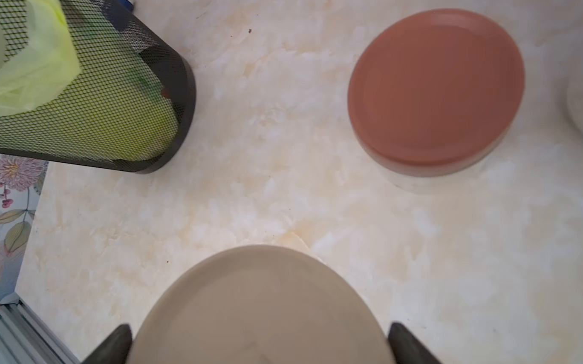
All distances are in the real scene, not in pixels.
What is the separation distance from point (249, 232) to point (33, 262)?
1.692ft

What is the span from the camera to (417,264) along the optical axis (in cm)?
25.1

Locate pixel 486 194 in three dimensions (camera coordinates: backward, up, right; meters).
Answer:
(-0.241, -0.009, 0.149)

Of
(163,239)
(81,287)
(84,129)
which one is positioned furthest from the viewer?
(81,287)

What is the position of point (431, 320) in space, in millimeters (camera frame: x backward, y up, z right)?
(-241, -103, 109)

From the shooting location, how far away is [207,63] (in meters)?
0.392

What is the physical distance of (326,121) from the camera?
12.02 inches

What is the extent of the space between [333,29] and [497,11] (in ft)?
0.462

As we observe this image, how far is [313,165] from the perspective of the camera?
0.304 metres

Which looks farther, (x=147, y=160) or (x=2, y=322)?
(x=2, y=322)

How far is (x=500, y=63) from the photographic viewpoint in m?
0.149

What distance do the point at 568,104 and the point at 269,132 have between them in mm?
243

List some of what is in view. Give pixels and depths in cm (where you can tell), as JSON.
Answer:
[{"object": "round beige lid", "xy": [258, 359]}, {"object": "reddish-brown lid", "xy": [434, 90], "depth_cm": 15.7}]

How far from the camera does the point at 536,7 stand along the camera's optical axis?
0.248 meters

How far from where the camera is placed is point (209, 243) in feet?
1.126

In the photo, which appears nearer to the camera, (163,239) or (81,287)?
(163,239)

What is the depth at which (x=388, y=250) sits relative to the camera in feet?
0.860

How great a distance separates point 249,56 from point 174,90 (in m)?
0.105
